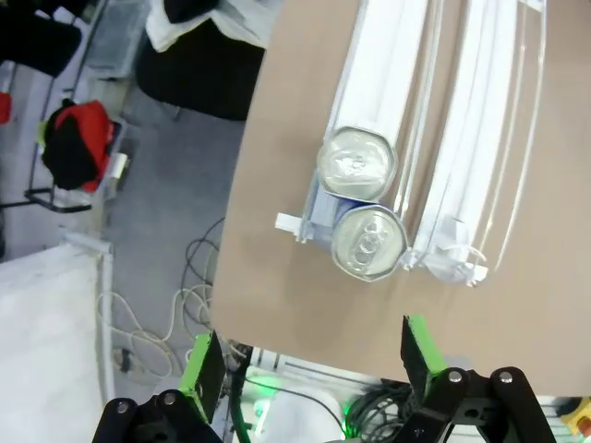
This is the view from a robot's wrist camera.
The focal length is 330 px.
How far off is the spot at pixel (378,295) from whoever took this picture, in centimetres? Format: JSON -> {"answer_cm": 37.3}
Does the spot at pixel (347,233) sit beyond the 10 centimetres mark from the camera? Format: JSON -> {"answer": true}
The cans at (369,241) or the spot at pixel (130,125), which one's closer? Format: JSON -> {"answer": "cans at (369,241)"}
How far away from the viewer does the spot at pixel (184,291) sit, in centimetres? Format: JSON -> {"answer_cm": 139.5}
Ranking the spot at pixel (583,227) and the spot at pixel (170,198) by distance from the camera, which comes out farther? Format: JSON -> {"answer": "spot at pixel (170,198)"}
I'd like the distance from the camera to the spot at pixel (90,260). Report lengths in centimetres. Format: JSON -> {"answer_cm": 135.1}
